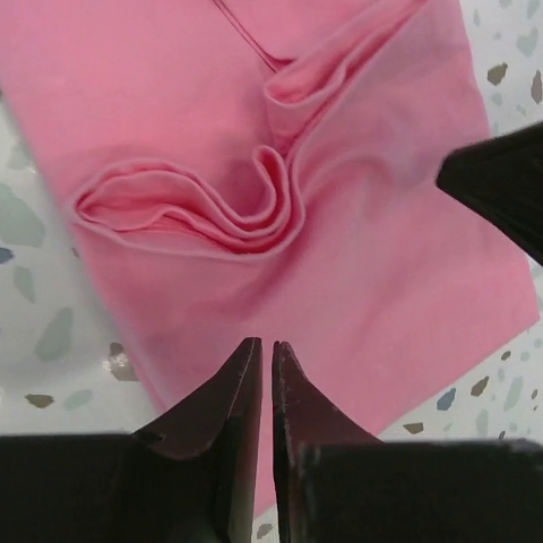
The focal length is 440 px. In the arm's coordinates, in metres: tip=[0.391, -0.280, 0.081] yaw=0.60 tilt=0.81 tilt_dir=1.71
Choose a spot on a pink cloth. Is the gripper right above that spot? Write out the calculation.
Pink cloth: pixel (240, 153)
Spot straight below the gripper: (224, 318)
Error right in the image ≈ 0.013 m
Error up in the image ≈ 0.071 m
Image right, in the arm's axes = (cos(yaw), sin(yaw)) = (cos(0.60), sin(0.60)) = (0.825, 0.565)
Image up, in the arm's axes = (-sin(yaw), cos(yaw)) = (-0.565, 0.825)
Move = error right * image right + error up * image up = 0.013 * (0.825, 0.565) + 0.071 * (-0.565, 0.825) = (-0.029, 0.066) m
New position = tip + move = (0.391, -0.280) + (-0.029, 0.066) = (0.362, -0.214) m
Distance to move = sqrt((-0.029)^2 + 0.066^2) = 0.072 m
Lined up (within 0.02 m)? 0.072 >= 0.02, so no
